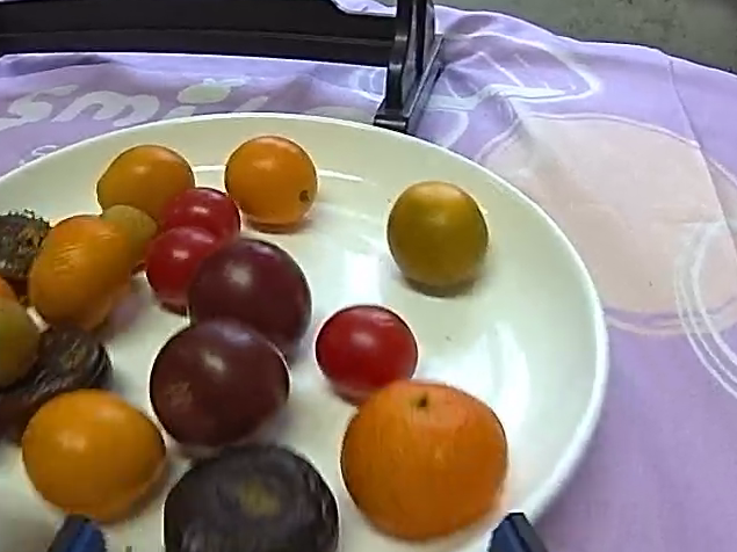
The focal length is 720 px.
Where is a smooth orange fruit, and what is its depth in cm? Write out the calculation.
Pixel: (421, 451)
Endpoints: (341, 460), (507, 460)
Apparent size = 507 - 341 = 166 px
Actual size ~ 4.3 cm
Depth = focal length * actual size / apparent size = 720 * 4.3 / 166 = 18.7 cm
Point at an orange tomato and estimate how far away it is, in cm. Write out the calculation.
Pixel: (267, 173)
Endpoints: (224, 182), (317, 182)
Apparent size = 317 - 224 = 93 px
Actual size ~ 3.9 cm
Depth = focal length * actual size / apparent size = 720 * 3.9 / 93 = 30.2 cm
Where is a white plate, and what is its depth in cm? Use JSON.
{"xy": [525, 341], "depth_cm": 23.9}
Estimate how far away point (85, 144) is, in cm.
31.2
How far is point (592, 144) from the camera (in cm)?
34.3
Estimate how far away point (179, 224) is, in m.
0.273
